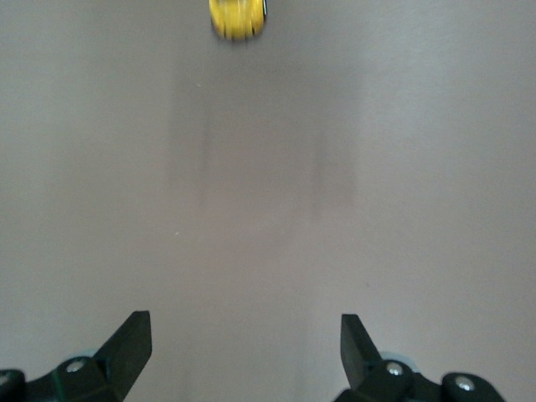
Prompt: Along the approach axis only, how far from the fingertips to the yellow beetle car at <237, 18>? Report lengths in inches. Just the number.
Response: 5.0

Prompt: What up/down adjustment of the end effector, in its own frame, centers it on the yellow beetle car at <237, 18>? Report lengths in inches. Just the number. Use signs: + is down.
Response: -7.8

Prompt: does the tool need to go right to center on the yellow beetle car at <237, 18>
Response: No

